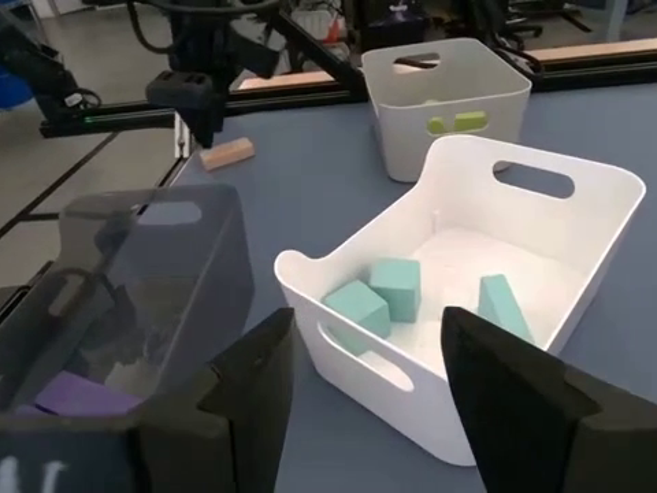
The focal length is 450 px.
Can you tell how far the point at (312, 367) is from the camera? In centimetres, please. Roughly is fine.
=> Roughly 28 centimetres.
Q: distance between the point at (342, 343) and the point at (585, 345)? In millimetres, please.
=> Best guess: 155 millimetres.
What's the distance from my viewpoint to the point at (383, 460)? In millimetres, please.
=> That's 228 millimetres.
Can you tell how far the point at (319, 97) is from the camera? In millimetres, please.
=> Maybe 611 millimetres.
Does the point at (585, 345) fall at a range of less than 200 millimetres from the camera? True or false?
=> false
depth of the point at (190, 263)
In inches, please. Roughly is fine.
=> Estimated at 14 inches.
